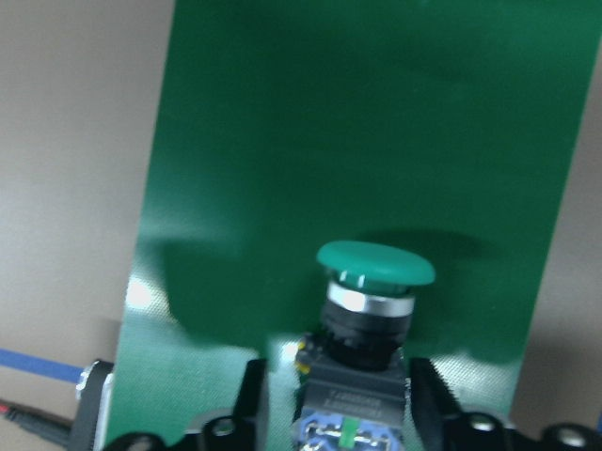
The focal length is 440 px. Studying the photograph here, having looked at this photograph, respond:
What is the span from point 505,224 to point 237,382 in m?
0.113

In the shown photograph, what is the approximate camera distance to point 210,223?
0.159 metres

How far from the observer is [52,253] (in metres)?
0.240

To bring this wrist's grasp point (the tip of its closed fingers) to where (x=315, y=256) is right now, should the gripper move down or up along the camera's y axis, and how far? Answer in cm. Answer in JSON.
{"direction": "up", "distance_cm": 4.7}

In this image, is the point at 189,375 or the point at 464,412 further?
the point at 189,375

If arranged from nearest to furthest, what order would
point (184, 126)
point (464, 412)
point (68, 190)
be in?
point (464, 412) < point (184, 126) < point (68, 190)

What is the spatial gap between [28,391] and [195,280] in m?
0.163

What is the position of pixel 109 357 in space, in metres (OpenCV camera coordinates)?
(-0.108, 0.073, 0.243)

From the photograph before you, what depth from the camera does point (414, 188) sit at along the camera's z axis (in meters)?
0.153

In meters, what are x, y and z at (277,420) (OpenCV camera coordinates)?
(-0.010, 0.073, 0.164)

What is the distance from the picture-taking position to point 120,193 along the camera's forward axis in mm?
234

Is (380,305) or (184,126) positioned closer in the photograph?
(380,305)

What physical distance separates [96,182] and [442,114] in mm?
181

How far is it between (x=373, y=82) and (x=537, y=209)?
7.1 centimetres

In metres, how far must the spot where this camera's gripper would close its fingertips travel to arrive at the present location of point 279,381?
0.021

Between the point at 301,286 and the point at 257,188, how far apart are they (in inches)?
1.53

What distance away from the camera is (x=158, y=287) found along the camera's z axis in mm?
163

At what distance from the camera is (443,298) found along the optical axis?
0.506 feet

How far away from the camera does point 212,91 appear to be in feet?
0.507

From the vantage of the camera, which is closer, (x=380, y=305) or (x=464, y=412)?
(x=464, y=412)

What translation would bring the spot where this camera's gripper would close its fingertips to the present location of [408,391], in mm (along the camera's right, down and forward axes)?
(25, 1, -5)

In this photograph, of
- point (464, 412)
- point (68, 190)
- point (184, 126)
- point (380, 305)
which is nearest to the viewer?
point (464, 412)

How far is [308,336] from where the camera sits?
0.157m

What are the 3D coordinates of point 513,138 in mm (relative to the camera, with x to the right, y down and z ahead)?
(71, -30, 148)

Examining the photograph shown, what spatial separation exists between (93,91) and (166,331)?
14.2 centimetres

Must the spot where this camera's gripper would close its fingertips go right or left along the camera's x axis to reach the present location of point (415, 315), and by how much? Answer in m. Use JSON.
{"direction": "right", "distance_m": 0.027}

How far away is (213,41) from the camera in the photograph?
0.501 ft
